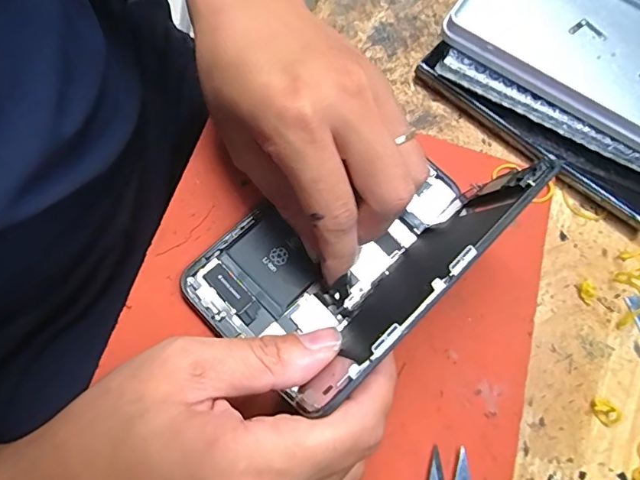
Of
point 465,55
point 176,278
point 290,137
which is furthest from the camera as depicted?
point 465,55

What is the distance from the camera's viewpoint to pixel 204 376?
0.560 ft

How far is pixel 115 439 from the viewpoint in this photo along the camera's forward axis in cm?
15.2

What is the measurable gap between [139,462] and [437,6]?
32.4 cm

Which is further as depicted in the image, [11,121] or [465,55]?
[465,55]

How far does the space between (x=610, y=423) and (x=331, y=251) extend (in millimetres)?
168

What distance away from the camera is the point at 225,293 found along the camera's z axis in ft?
0.774

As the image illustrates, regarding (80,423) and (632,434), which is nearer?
(80,423)

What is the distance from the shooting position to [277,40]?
0.207m

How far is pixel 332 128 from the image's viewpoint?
0.640 feet

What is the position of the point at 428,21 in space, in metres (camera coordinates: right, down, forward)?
(0.073, -0.148, 0.323)

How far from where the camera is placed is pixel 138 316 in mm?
231

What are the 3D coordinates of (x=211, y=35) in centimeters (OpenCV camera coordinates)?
(-5.1, -9.5, 21.7)

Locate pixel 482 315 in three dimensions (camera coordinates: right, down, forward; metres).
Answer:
(0.086, 0.040, 0.254)

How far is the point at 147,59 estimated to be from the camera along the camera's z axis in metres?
0.412

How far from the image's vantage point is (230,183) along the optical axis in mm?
259

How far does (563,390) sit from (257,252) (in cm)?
17.3

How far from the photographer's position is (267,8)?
220 mm

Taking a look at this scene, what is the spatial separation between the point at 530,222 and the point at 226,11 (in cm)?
19.9

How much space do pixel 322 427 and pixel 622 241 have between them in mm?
223

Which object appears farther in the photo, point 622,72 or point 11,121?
point 622,72

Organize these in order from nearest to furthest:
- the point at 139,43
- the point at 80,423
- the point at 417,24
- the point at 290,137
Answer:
the point at 80,423 < the point at 290,137 < the point at 417,24 < the point at 139,43

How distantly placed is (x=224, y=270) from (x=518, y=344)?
15.7 cm
